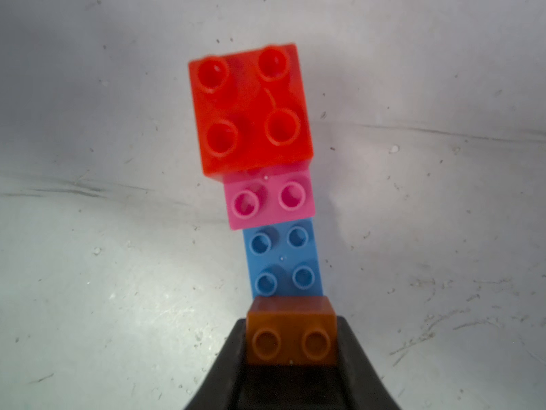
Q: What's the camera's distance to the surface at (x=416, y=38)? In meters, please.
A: roughly 0.118 meters
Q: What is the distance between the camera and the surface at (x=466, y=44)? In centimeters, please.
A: roughly 11.6 centimeters
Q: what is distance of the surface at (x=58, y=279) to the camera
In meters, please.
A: roughly 0.129 meters
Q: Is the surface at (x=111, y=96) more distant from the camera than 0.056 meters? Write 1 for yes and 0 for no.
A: 1
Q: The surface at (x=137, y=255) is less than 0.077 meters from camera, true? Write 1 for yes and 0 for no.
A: 0
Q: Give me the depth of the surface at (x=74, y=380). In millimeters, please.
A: roughly 128 millimeters
